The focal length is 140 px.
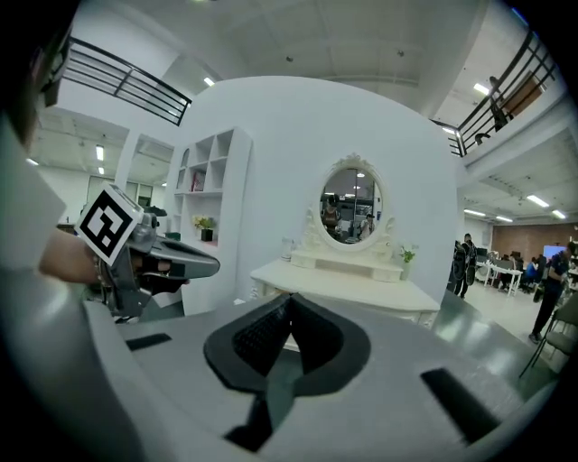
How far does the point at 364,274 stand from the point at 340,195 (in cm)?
60.0

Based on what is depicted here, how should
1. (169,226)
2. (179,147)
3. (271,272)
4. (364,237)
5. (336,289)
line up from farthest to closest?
1. (179,147)
2. (169,226)
3. (364,237)
4. (271,272)
5. (336,289)

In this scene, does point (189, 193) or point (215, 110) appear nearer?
point (189, 193)

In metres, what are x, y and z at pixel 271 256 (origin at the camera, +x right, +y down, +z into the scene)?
(-0.180, 0.263, 1.158)

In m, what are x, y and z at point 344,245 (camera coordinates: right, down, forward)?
(0.371, 0.137, 0.921)

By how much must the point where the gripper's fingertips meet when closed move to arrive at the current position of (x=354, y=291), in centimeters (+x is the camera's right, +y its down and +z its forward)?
(31.8, 26.9, 49.9)

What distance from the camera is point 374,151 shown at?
0.869 m

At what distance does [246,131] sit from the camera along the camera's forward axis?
1312mm

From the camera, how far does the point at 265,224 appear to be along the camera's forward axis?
3.887ft

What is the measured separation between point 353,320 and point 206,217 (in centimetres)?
140.8

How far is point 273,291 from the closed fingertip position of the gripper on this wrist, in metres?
0.651

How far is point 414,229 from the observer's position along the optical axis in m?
0.762

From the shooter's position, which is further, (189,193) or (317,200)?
(189,193)

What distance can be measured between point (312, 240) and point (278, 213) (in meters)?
0.370

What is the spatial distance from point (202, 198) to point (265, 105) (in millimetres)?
1335

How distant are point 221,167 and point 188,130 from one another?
180.0 centimetres

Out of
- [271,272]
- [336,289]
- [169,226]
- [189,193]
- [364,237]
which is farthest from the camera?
[169,226]

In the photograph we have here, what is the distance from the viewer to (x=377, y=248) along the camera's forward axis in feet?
2.760

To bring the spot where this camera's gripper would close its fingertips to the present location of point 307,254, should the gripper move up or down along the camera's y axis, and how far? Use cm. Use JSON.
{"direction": "down", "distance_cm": 14.3}

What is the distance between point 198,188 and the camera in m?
1.356

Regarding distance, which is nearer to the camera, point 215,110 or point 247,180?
point 247,180

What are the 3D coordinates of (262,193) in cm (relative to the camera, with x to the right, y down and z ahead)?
(-27.2, -30.2, 120.7)

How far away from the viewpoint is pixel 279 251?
1132mm

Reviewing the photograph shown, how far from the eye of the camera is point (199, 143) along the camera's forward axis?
1.284m

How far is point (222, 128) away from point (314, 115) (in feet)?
4.097

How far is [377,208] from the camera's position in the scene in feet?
2.886

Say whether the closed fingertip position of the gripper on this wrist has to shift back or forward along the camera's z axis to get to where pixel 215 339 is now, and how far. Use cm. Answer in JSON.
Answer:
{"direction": "back", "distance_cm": 6.1}
